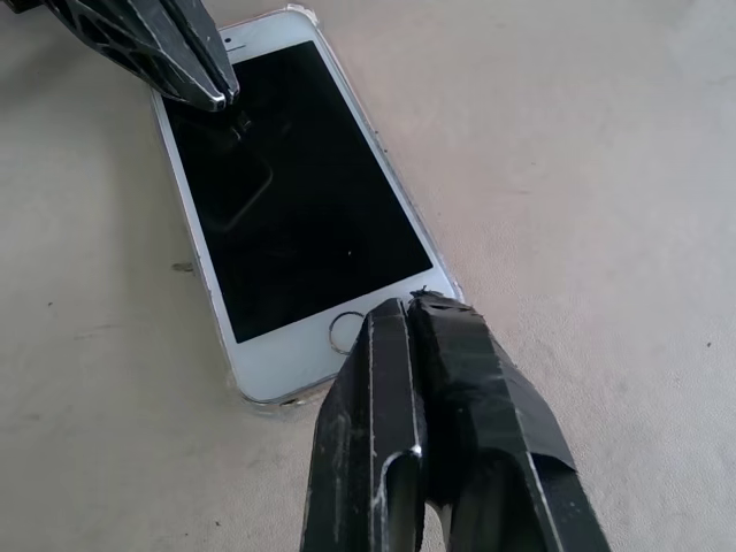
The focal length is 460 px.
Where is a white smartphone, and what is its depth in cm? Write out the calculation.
Location: (292, 131)
Edges: (194, 247), (381, 148)
Span in pixels = √((381 − 194)² + (247 − 148)²) = 212 px
True span ≈ 5.6 cm
Depth = focal length × true span ÷ span in pixels = 460 × 5.6 ÷ 212 = 12.2 cm
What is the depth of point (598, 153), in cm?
13.5
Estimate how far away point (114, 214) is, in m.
0.13
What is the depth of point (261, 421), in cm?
10.6
